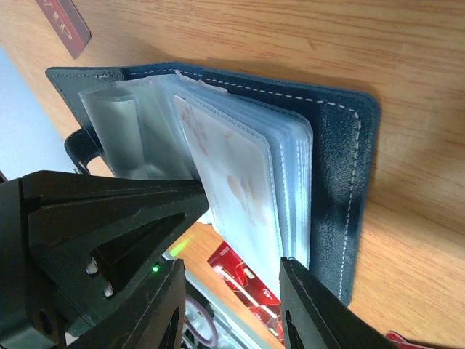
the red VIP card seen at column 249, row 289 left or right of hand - right
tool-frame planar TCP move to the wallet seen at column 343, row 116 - right 2.7 centimeters, up 5.4 centimeters
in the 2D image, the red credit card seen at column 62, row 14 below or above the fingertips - above
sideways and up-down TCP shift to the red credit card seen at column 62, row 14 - left 9.8 centimeters, up 8.3 centimeters
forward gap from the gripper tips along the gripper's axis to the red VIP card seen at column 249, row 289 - 8.5 centimeters
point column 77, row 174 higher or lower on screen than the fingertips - higher
